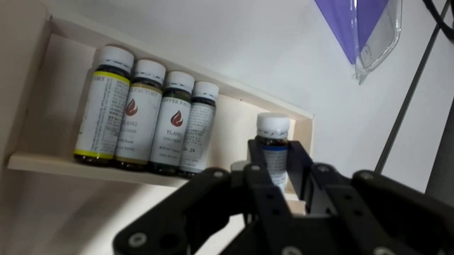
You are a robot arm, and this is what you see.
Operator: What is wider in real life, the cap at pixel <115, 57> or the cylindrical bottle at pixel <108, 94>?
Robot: cylindrical bottle
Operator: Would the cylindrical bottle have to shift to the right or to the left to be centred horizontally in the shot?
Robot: right
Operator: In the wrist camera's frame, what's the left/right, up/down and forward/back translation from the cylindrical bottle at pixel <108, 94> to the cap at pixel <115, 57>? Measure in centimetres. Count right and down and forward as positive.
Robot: (+0.2, -2.7, +0.8)
